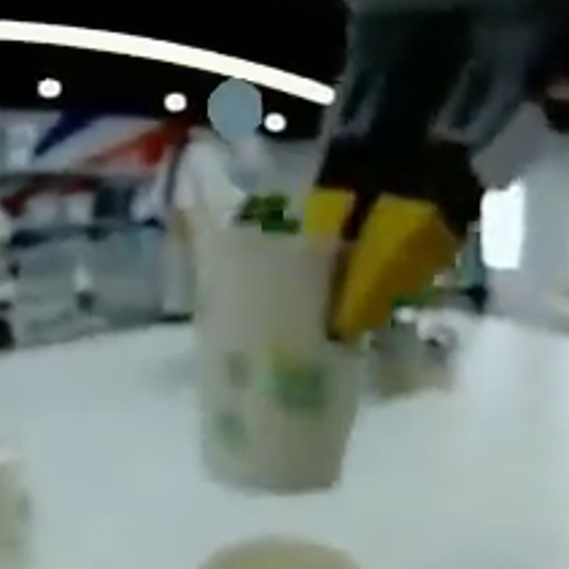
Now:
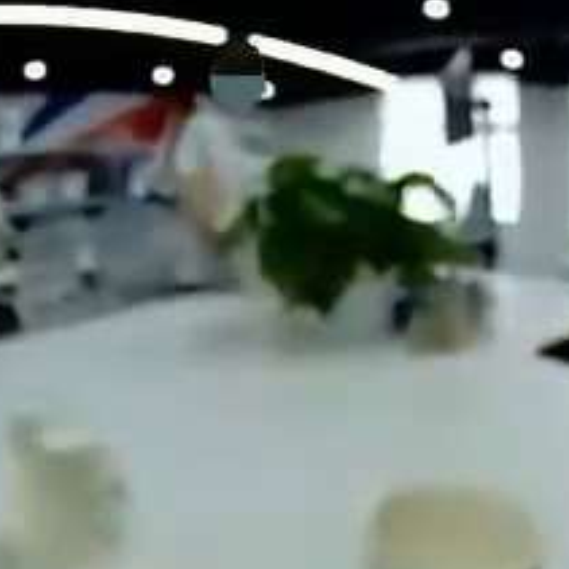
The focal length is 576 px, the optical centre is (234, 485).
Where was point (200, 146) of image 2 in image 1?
[195, 178]
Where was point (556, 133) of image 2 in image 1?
[560, 179]
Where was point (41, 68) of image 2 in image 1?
[56, 87]
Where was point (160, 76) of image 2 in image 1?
[172, 103]
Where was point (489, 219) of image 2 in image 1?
[480, 264]
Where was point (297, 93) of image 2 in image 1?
[309, 127]
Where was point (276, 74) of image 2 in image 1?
[286, 107]
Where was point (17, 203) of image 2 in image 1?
[22, 220]
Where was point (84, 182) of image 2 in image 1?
[91, 202]
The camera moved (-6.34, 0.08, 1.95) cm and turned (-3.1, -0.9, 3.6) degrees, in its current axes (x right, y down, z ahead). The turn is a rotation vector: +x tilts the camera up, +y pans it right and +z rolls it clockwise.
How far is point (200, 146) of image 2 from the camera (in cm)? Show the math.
Same point in image 1: (195, 178)
Lens distortion: too large to triangulate
Estimated depth ≈ 146.0 cm
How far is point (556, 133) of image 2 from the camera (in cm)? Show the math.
Same point in image 1: (560, 179)
Lens distortion: too large to triangulate
Estimated depth ≈ 395.8 cm
